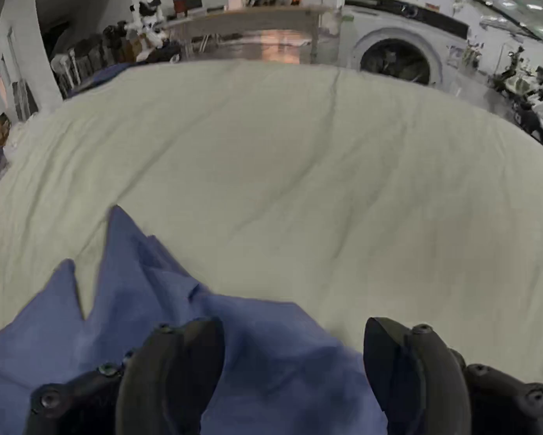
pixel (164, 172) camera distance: 9.4 inches.
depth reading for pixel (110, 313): 5.4 inches.
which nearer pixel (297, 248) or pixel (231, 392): Pixel (231, 392).
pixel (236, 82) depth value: 16.2 inches.
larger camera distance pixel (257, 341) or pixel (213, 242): Pixel (213, 242).
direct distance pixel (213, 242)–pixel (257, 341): 3.4 inches.
